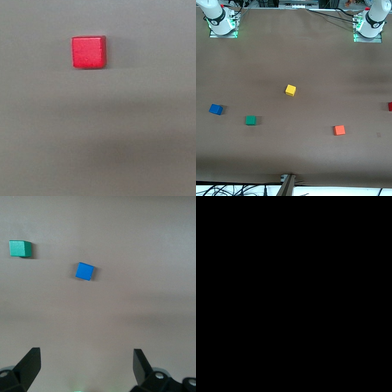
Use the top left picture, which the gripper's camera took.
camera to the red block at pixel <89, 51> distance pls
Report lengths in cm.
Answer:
53.7 centimetres
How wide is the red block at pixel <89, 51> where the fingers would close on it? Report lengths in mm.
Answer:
55 millimetres
